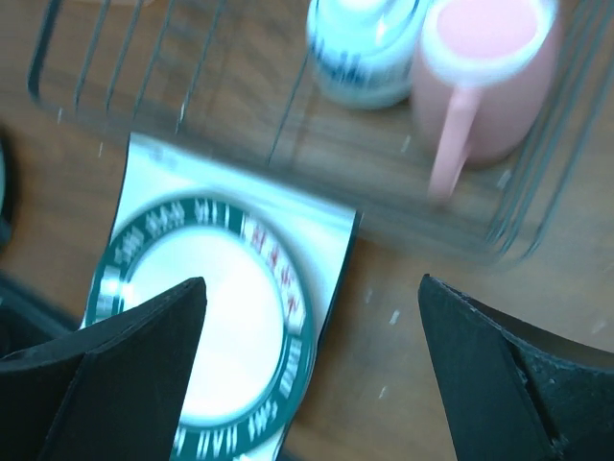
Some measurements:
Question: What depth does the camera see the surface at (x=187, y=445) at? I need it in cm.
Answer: About 27.9 cm

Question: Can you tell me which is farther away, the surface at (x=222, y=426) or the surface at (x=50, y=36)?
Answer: The surface at (x=50, y=36)

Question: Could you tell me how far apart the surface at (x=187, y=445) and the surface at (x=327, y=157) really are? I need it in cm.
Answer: About 25.7 cm

